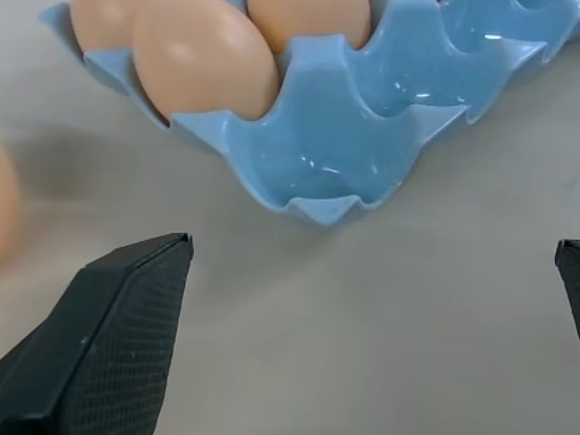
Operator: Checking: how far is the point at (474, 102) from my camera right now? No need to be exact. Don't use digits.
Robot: one hundred ninety-four millimetres
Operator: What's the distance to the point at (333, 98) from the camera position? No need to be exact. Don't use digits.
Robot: one hundred seventy-four millimetres
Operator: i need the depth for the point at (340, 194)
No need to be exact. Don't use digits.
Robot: one hundred seventy-three millimetres
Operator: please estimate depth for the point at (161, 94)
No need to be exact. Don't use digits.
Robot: one hundred seventy-nine millimetres
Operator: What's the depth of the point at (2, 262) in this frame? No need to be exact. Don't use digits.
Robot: one hundred seventy-six millimetres
